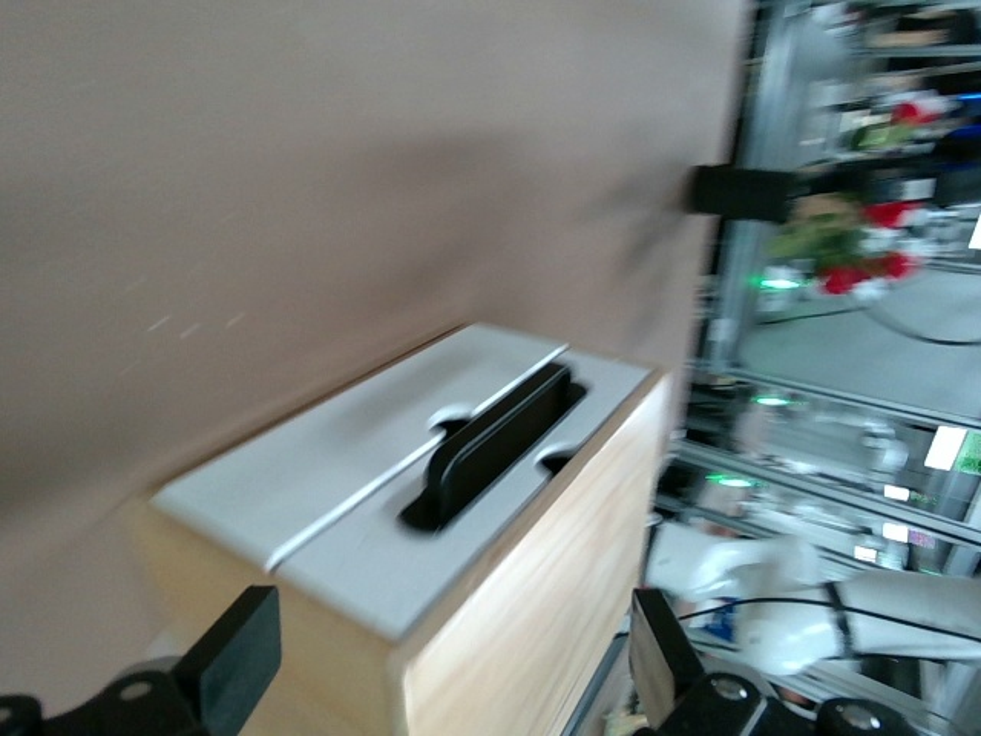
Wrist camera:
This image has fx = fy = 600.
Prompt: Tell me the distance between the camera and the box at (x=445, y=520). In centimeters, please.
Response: 32.2 cm

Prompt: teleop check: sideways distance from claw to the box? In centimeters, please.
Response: 1.7 cm left

